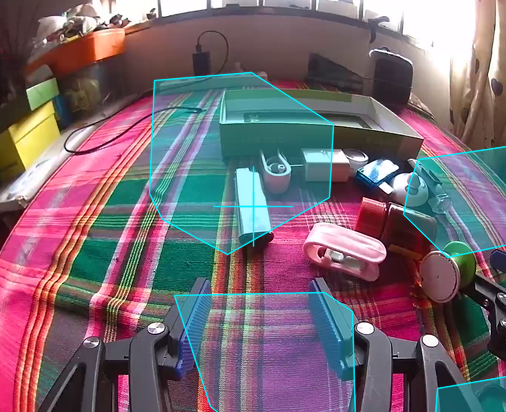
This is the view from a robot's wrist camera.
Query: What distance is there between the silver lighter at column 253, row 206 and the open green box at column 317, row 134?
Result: Best guess: 4.2 in.
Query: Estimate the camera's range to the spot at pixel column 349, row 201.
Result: Its depth is about 7.0 in.
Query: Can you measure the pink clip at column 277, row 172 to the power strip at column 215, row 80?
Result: The distance is about 15.8 in.
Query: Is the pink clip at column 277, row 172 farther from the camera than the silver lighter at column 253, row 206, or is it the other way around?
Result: The pink clip is the more distant one.
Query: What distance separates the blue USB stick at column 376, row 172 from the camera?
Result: Roughly 7.3 in from the viewpoint.
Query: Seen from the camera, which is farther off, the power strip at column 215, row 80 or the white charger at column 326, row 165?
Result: That would be the power strip.
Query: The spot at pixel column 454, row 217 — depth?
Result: The depth is 6.5 in.
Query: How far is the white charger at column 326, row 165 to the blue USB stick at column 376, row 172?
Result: Best guess: 1.9 in.
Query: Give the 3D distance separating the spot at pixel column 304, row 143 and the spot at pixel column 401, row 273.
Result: Best guess: 5.9 in.
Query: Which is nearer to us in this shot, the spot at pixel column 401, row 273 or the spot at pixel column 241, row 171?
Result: The spot at pixel column 401, row 273, I think.
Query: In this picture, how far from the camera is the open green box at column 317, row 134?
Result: Depth: 8.4 in.
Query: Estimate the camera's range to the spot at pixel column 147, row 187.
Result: About 7.8 in.
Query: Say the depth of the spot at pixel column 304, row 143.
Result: It's 8.6 in away.
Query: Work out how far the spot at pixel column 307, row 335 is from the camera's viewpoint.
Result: That's 4.0 in.
